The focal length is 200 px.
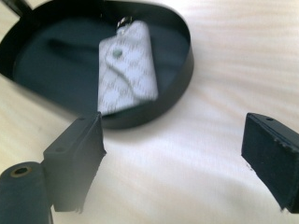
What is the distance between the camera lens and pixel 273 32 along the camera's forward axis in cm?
20.0

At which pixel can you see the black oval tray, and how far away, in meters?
(181,70), 0.178 meters

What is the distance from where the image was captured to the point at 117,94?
19.5 centimetres

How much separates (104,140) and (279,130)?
15.6cm

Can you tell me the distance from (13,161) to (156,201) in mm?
170

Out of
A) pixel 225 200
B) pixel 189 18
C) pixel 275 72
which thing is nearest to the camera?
pixel 225 200

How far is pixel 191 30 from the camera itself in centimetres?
23.6

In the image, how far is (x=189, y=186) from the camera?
0.517 ft

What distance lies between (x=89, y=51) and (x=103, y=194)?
0.600 ft

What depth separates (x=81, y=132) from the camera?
0.265 ft

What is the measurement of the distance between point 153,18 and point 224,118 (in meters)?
0.151

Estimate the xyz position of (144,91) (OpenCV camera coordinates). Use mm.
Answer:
(-5, -19, 186)

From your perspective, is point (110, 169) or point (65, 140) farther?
point (110, 169)

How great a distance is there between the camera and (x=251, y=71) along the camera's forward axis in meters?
0.187

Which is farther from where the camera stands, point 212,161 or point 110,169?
point 110,169

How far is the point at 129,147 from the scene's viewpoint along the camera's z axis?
0.189m

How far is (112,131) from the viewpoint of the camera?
0.665 feet

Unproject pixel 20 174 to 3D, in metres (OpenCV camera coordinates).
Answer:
(-0.040, 0.019, 0.063)

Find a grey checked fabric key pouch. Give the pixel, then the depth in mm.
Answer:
[127,65], 202 mm
